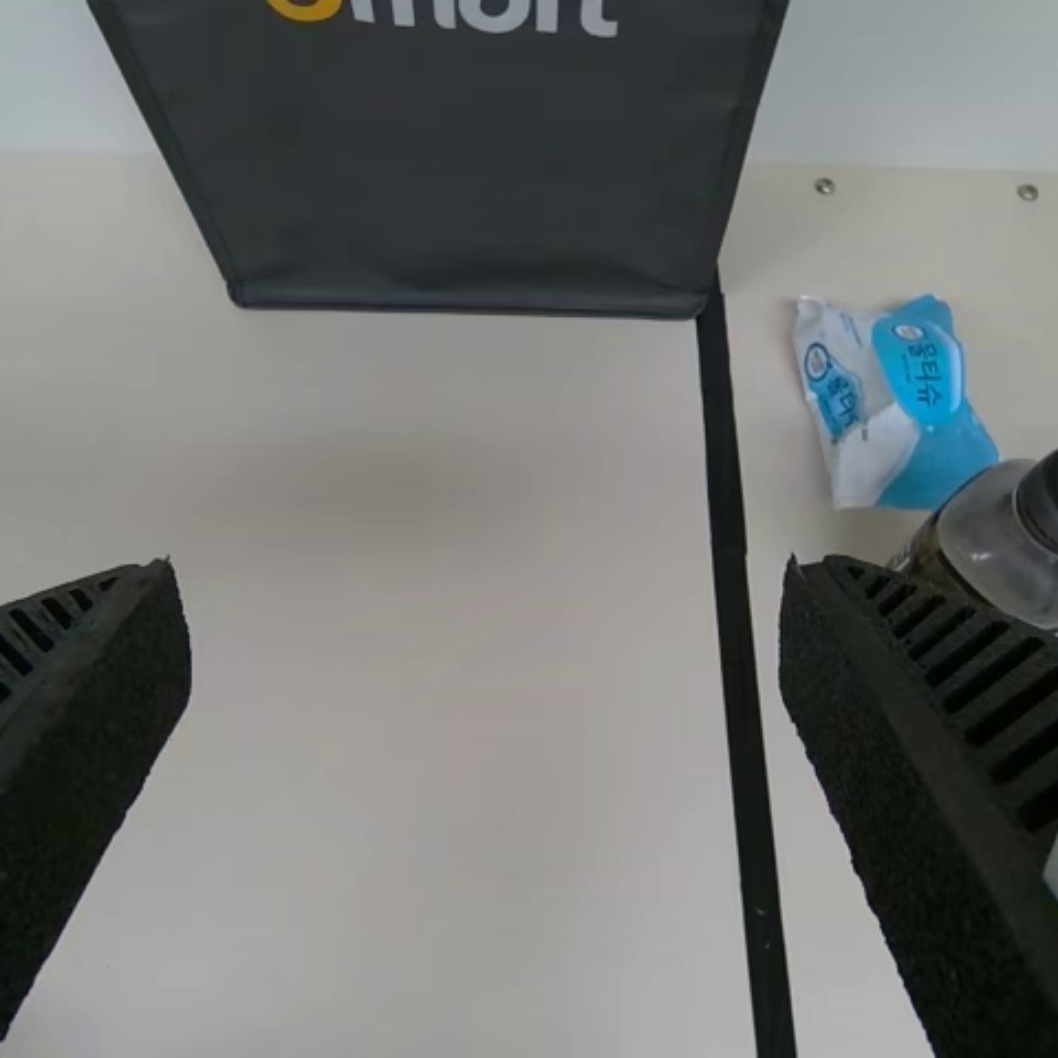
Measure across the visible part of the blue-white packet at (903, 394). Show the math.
Real size ~ 7.9 cm
Edge pixels: (816, 417), (963, 379)
Apparent size = sqrt((963 - 816)**2 + (417 - 379)**2) = 152 px
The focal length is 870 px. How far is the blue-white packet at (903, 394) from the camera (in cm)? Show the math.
Depth = focal length * real size / apparent size = 870 * 7.9 / 152 = 45.2 cm
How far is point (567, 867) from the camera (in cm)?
40.2
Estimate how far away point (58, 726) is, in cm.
8.2
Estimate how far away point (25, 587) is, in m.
0.453
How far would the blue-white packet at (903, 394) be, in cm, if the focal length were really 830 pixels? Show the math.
Depth = focal length * real size / apparent size = 830 * 7.9 / 152 = 43.1 cm
